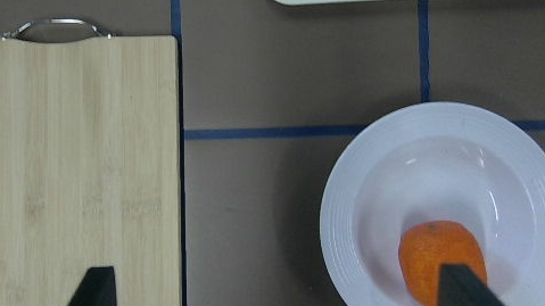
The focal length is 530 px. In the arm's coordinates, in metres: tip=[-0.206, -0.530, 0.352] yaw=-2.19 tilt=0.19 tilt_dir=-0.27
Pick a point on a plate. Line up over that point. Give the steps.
Plate: pixel (429, 162)
Spot straight below the gripper: (264, 177)
Gap right in the picture ≈ 0.157 m
Gap up in the picture ≈ 0.012 m
Picture right, in the arm's axes = (cos(yaw), sin(yaw)) = (cos(-2.19), sin(-2.19)) = (-0.580, -0.814)
Picture up, in the arm's axes = (-sin(yaw), cos(yaw)) = (0.814, -0.580)
Move = gap right × picture right + gap up × picture up = 0.157 × (-0.580, -0.814) + 0.012 × (0.814, -0.580) = (-0.081, -0.135) m
Target = tip + move = (-0.206, -0.530) + (-0.081, -0.135) = (-0.287, -0.665) m
Length of the move = √((-0.081)² + (-0.135)²) = 0.157 m
Lined up to begin with (within 0.02 m)? 0.157 ≥ 0.02, so no
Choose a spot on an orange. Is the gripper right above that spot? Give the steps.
Orange: pixel (431, 245)
Spot straight below the gripper: (264, 177)
Gap right in the picture ≈ 0.143 m
Gap up in the picture ≈ -0.055 m
Picture right, in the arm's axes = (cos(yaw), sin(yaw)) = (cos(-2.19), sin(-2.19)) = (-0.580, -0.814)
Picture up, in the arm's axes = (-sin(yaw), cos(yaw)) = (0.814, -0.580)
Move = gap right × picture right + gap up × picture up = 0.143 × (-0.580, -0.814) + (-0.055) × (0.814, -0.580) = (-0.128, -0.085) m
Target = tip + move = (-0.206, -0.530) + (-0.128, -0.085) = (-0.334, -0.615) m
Length of the move = √((-0.128)² + (-0.085)²) = 0.154 m
Lined up (within 0.02 m)? 0.154 ≥ 0.02, so no
